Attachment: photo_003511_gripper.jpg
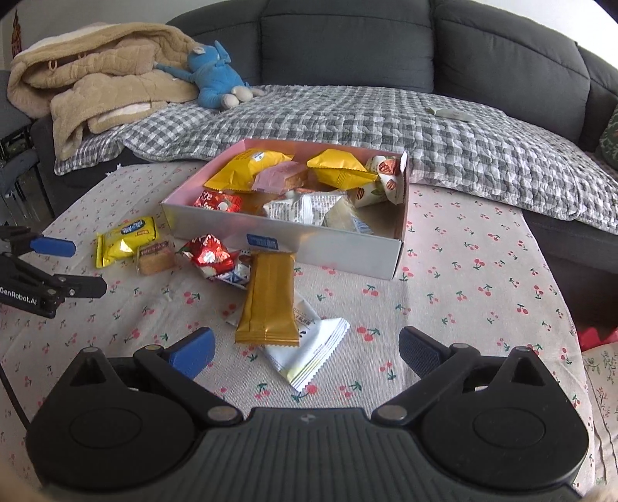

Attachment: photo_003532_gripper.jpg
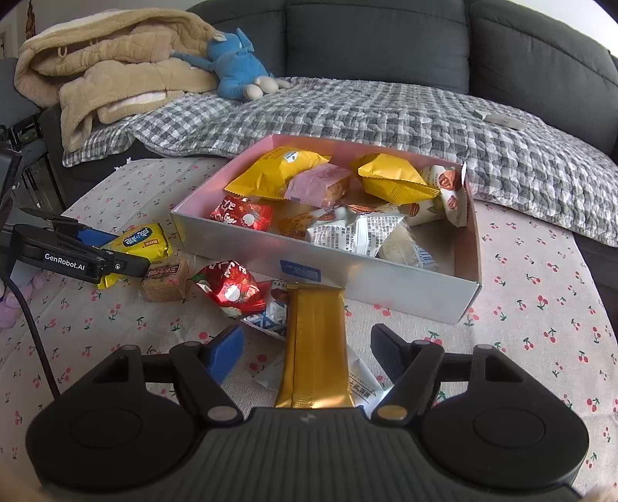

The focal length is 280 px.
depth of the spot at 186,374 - 7 cm.
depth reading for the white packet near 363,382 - 14 cm.
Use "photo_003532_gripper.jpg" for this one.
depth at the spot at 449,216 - 24 cm.
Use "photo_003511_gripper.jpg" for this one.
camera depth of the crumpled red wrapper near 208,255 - 24 cm.
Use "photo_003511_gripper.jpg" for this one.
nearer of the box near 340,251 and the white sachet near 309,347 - The white sachet.
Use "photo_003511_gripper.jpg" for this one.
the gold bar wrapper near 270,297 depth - 20 cm.
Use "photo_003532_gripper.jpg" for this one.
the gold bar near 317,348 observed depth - 15 cm.
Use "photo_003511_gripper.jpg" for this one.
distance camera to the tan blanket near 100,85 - 56 cm.
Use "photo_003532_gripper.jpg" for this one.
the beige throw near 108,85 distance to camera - 50 cm.
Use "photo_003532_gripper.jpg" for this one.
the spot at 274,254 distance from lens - 21 cm.
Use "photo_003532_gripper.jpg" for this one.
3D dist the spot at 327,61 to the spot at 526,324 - 82 cm.
